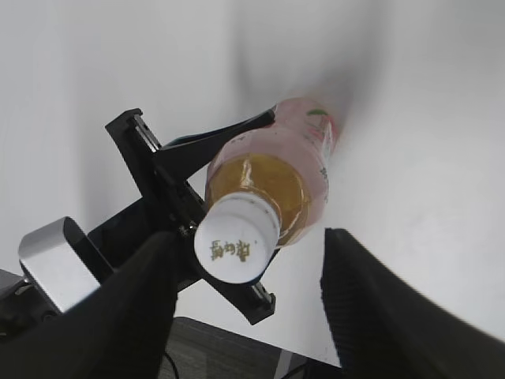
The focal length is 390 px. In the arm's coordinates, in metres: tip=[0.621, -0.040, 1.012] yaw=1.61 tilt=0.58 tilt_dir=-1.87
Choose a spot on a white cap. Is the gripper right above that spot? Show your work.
White cap: pixel (237, 234)
Spot straight below the gripper: (394, 149)
Gap right in the image ≈ -0.016 m
Gap up in the image ≈ -0.002 m
Image right, in the arm's axes = (cos(yaw), sin(yaw)) = (cos(1.61), sin(1.61)) = (-0.039, 0.999)
Image up, in the arm's axes = (-sin(yaw), cos(yaw)) = (-0.999, -0.039)
Move = gap right · image right + gap up · image up = -0.016 · (-0.039, 0.999) + (-0.002) · (-0.999, -0.039) = (0.003, -0.016) m
Target = tip + move = (0.621, -0.040) + (0.003, -0.016) = (0.624, -0.056) m
Length of the move = √(0.003² + (-0.016)²) = 0.016 m
Lined up (within 0.02 m)? 0.016 < 0.02, so yes
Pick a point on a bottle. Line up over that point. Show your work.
Bottle: pixel (267, 189)
Spot straight below the gripper: (394, 149)
Gap right in the image ≈ -0.020 m
Gap up in the image ≈ 0.008 m, after correcting for the viewing angle (in raw pixels, the point is below the landing spot)
Image right, in the arm's axes = (cos(yaw), sin(yaw)) = (cos(1.61), sin(1.61)) = (-0.039, 0.999)
Image up, in the arm's axes = (-sin(yaw), cos(yaw)) = (-0.999, -0.039)
Move = gap right · image right + gap up · image up = -0.020 · (-0.039, 0.999) + 0.008 · (-0.999, -0.039) = (-0.007, -0.020) m
Target = tip + move = (0.621, -0.040) + (-0.007, -0.020) = (0.614, -0.060) m
Length of the move = √((-0.007)² + (-0.020)²) = 0.021 m
Lined up to begin with (within 0.02 m)? 0.021 ≥ 0.02, so no
